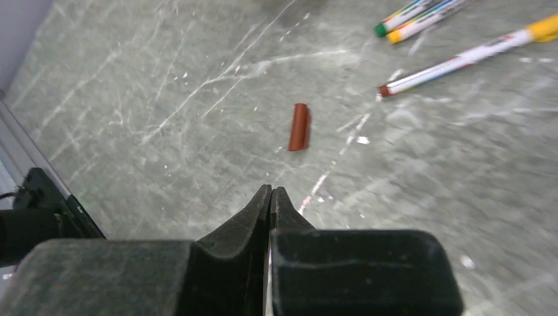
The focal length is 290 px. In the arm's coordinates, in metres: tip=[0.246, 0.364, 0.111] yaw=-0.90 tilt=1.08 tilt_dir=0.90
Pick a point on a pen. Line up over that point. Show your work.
Pen: pixel (539, 32)
Spot straight below the gripper: (324, 196)
Offset right in the image ≈ 0.152 m
Offset up in the image ≈ 0.106 m
Image right, in the arm's axes = (cos(yaw), sin(yaw)) = (cos(-0.90), sin(-0.90)) = (0.622, -0.783)
Image up, in the arm's axes = (-sin(yaw), cos(yaw)) = (0.783, 0.622)
Move = offset right × image right + offset up × image up = 0.152 × (0.622, -0.783) + 0.106 × (0.783, 0.622) = (0.178, -0.053) m
Goal = tip + move = (0.246, 0.364) + (0.178, -0.053) = (0.424, 0.311) m
Distance to move = √(0.178² + (-0.053)²) = 0.186 m
Already lined up (within 0.02 m)? 0.186 ≥ 0.02, so no
